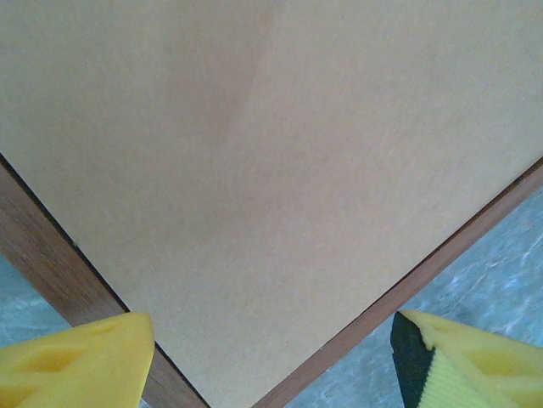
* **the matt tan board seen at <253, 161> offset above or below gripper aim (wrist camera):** Up: 30 millimeters.
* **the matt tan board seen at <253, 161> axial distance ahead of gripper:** 57 millimeters.
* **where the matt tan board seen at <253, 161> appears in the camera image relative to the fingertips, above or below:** Above.
